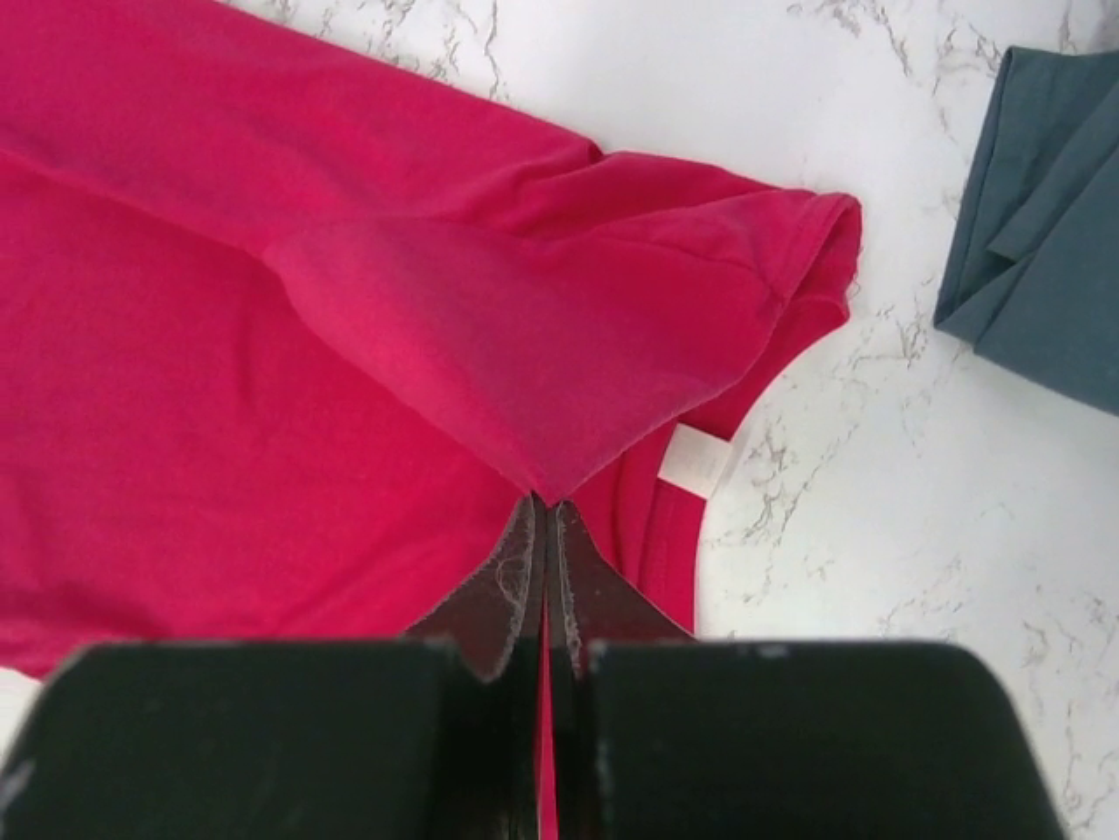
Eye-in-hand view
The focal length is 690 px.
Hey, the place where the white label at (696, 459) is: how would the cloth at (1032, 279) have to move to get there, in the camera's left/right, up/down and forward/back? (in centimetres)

left by 13.2, down by 7.3 and forward by 1.6

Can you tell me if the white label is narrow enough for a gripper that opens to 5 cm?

yep

